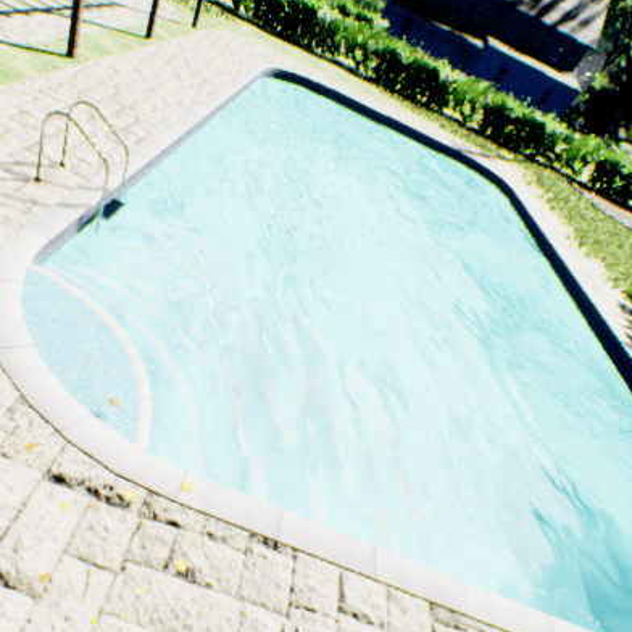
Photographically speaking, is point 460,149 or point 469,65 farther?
point 469,65

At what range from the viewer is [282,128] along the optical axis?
2157 centimetres

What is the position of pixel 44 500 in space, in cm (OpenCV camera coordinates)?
(-187, 127, 323)

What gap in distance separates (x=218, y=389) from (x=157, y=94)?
320 inches

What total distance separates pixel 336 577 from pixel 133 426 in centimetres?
207

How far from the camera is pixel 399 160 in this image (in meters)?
22.2

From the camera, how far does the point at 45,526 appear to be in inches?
122

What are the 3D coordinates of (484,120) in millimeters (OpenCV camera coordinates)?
(8247, -9604, 28630)

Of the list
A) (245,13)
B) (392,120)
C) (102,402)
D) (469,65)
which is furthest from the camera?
(469,65)

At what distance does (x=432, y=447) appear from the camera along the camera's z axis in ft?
31.0

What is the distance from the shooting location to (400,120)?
22164 millimetres

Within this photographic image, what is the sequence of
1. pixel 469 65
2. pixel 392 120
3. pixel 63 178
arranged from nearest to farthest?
pixel 63 178 < pixel 392 120 < pixel 469 65

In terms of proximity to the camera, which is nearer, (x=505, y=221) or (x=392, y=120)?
(x=505, y=221)

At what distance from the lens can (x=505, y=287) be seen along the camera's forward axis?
1721 centimetres

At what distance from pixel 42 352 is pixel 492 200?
19.5 metres

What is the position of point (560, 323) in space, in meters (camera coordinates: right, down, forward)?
(5.96, 0.29, 13.65)

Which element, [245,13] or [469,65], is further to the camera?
[469,65]

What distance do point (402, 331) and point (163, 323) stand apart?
25.2 feet

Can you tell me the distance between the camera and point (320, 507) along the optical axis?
5967mm

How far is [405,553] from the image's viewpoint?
694 centimetres

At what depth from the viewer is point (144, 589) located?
3.06 meters

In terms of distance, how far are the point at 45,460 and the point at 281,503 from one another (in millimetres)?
2978

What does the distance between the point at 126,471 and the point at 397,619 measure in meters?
2.34
